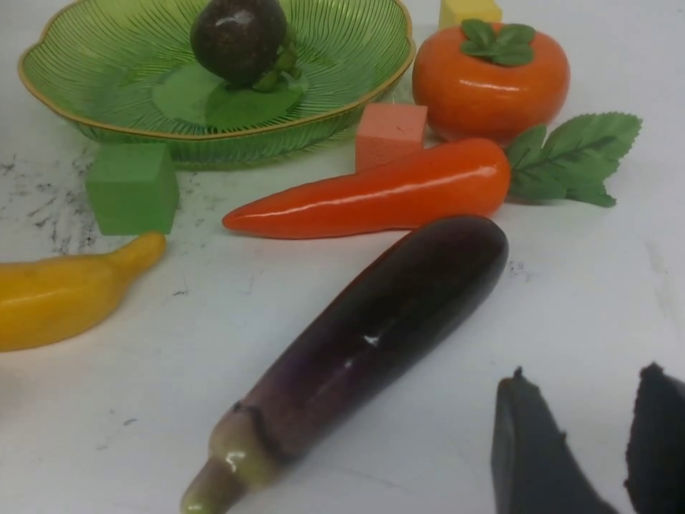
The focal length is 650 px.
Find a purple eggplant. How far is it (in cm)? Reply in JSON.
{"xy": [364, 335], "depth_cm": 23.8}
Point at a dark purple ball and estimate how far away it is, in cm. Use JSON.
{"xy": [237, 36], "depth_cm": 39.2}
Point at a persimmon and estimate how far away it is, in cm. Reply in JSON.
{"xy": [489, 78], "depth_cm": 34.4}
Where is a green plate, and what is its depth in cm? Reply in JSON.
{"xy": [99, 93], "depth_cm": 42.5}
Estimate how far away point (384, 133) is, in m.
0.33
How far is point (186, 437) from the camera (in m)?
0.25
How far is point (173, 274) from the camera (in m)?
0.32
